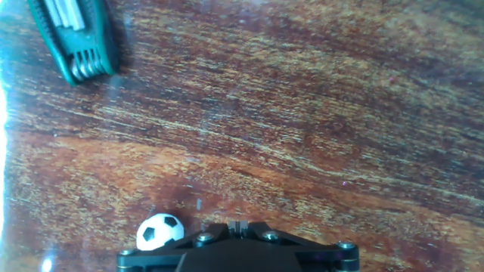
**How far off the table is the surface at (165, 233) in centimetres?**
3.3 cm

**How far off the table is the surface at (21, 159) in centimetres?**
0.0 cm

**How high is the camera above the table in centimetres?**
27.4 cm

